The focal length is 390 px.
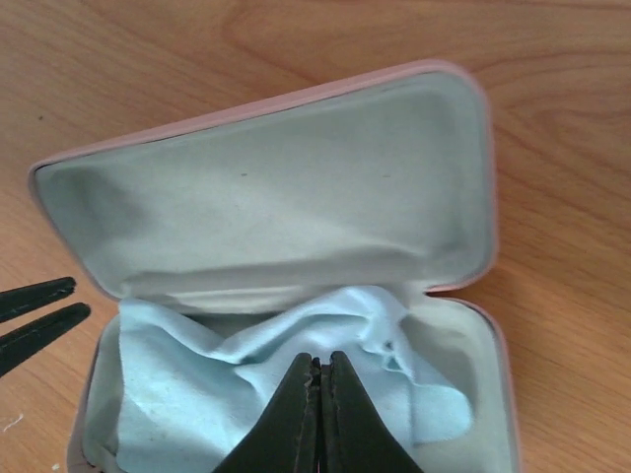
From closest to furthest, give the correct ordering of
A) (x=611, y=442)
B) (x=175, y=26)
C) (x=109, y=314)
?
1. (x=611, y=442)
2. (x=175, y=26)
3. (x=109, y=314)

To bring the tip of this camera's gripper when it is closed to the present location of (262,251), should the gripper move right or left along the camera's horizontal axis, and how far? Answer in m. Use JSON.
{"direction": "left", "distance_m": 0.022}

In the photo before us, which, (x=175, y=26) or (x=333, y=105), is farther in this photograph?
(x=175, y=26)

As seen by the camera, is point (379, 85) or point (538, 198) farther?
point (538, 198)

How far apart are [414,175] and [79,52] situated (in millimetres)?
179

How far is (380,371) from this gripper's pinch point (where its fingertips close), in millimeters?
39

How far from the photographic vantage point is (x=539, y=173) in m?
0.12

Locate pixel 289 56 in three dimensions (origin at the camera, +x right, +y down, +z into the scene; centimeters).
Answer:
(-1.0, -7.0, 15.2)

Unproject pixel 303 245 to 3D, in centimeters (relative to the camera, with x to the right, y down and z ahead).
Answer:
(-0.4, 0.4, 14.3)

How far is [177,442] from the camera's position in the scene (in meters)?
0.15

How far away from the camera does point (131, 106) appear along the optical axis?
18.0 cm

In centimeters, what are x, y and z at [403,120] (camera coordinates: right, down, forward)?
(2.5, -3.2, 10.7)

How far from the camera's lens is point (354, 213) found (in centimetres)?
13.2

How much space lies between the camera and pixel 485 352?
119 millimetres

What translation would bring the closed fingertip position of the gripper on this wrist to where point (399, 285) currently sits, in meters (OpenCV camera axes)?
(0.027, -0.016, 0.033)

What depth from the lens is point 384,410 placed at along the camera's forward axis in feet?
0.41

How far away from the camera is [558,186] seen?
0.403 ft

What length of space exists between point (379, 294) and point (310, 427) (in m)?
0.07

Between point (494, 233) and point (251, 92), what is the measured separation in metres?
0.11

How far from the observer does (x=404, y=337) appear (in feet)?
0.41

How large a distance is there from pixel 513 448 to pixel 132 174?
0.514 ft

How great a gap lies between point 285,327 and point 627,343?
0.11 metres

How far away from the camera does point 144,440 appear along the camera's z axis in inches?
5.94

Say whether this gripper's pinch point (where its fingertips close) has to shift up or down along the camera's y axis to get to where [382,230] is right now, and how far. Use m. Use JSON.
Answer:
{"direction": "up", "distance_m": 0.034}

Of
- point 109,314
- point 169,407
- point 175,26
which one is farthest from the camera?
point 109,314

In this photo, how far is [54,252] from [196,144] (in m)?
0.13

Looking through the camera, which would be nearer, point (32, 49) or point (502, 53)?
point (502, 53)
